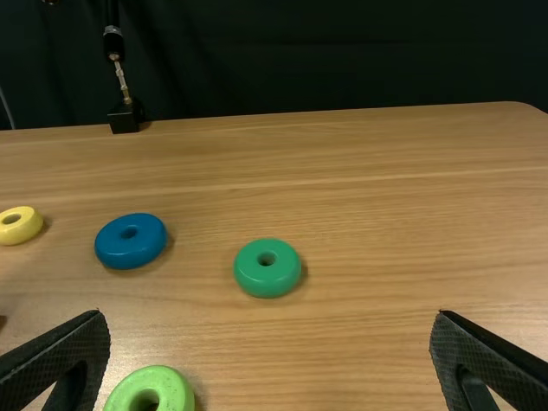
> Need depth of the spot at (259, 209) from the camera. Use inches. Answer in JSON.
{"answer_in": 14.8}
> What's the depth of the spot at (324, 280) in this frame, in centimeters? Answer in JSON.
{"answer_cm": 29.1}
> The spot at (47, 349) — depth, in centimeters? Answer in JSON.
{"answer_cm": 7.0}
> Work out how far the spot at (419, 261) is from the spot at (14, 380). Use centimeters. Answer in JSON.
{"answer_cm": 30.2}
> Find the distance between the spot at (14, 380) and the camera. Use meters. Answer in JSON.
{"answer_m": 0.062}
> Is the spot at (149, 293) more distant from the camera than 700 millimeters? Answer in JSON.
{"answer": false}
